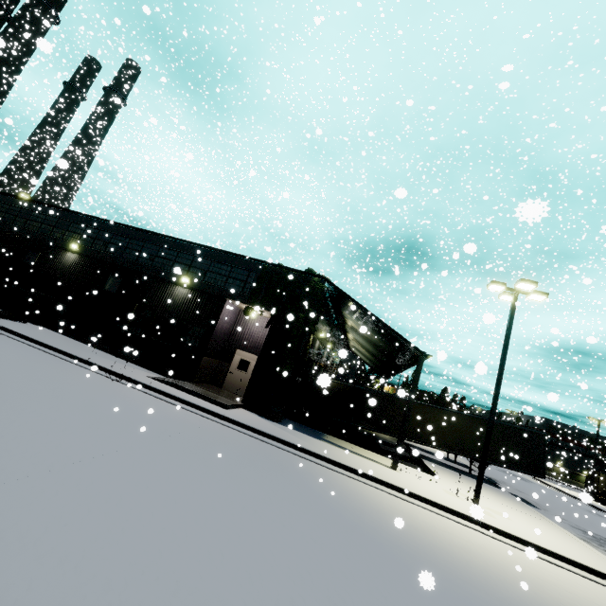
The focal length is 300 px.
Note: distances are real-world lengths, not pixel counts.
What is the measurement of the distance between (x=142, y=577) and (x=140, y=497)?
5.92ft

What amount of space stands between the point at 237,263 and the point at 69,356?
925cm

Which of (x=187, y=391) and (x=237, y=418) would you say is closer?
(x=237, y=418)

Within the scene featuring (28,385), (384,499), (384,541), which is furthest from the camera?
(384,499)

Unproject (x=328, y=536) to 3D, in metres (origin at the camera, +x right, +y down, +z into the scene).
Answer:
(0.51, 4.74, 6.15)

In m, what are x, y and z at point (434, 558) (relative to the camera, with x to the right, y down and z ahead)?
(2.97, 5.79, 6.87)

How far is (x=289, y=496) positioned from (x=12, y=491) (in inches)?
209

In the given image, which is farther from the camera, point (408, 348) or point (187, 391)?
point (408, 348)

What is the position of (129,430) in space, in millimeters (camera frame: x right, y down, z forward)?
(-4592, 3366, 8008)

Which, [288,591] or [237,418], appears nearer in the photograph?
[288,591]

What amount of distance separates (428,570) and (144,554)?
18.4ft

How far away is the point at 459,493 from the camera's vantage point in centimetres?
1354

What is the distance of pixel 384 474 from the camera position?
12.0 metres

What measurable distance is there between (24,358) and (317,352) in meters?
15.3

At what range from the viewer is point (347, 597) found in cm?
454

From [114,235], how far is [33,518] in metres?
20.4

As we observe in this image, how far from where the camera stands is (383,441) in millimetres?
27609

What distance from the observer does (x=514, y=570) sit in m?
7.82

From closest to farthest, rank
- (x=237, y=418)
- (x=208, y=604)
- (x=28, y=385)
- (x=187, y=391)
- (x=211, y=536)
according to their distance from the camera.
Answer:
(x=208, y=604), (x=211, y=536), (x=28, y=385), (x=237, y=418), (x=187, y=391)

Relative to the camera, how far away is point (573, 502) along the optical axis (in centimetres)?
3009

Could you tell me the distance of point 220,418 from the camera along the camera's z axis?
40.6 ft

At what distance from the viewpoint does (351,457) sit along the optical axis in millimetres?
12969

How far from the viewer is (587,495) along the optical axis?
321 cm
